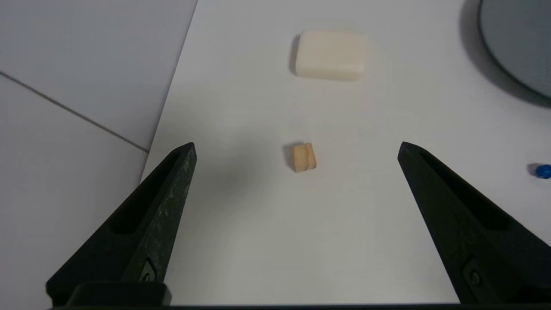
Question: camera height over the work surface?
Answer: The camera is at 328 mm.

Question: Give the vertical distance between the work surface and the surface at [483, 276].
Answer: Its height is 243 mm.

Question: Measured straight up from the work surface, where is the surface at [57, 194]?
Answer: Its height is 89 mm.

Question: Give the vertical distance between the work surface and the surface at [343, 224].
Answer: Its height is 0 mm.

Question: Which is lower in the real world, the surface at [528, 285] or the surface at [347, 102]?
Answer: It's the surface at [347, 102].

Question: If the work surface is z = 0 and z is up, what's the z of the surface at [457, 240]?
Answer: It's 235 mm up.

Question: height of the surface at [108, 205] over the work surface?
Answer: It's 26 mm up.

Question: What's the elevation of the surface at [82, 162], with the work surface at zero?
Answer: Its height is 78 mm.

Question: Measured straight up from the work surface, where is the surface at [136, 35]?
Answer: It's 79 mm up.

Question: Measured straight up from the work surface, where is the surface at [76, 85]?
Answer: It's 120 mm up.

